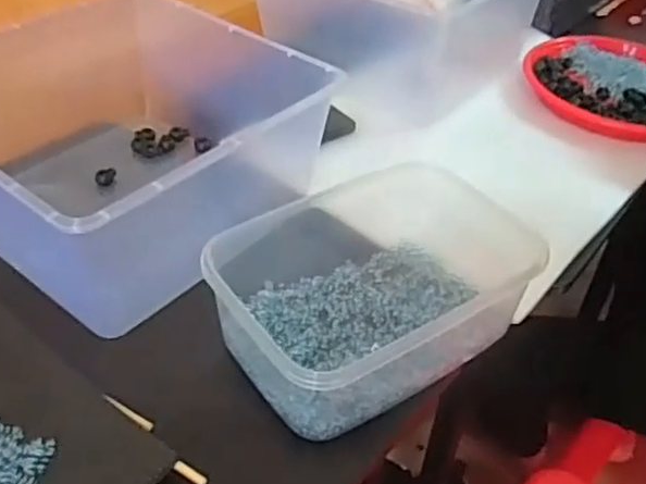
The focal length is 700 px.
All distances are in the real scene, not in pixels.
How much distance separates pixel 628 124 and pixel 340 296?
447 mm

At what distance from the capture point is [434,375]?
54.2cm

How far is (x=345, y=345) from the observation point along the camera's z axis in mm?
561

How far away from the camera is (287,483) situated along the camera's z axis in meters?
0.549

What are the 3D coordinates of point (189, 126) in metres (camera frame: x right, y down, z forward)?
(-0.157, -0.136, 0.824)

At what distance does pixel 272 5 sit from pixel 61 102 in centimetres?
28.6

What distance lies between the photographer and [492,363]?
1.244 meters

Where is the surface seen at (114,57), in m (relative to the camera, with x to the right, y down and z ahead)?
(-0.232, -0.206, 0.777)

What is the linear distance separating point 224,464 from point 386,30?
517 millimetres

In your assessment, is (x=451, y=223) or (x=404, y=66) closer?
(x=451, y=223)

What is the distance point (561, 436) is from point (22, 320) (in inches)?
37.85

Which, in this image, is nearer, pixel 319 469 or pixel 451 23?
pixel 319 469

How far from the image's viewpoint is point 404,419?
56.8cm

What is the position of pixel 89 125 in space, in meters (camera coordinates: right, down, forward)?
(-0.264, -0.132, 0.791)

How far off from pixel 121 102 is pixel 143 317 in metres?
0.322

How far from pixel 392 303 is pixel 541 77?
446mm

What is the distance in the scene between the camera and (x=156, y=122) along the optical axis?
2.740 feet

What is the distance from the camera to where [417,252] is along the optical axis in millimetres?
662

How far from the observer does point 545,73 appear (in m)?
0.901

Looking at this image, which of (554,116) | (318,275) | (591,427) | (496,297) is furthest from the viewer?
(591,427)

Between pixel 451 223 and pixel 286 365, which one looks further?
pixel 451 223

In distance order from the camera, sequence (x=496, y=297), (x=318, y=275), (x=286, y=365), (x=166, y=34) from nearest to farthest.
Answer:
(x=286, y=365)
(x=496, y=297)
(x=318, y=275)
(x=166, y=34)

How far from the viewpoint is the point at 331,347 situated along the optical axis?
0.558m
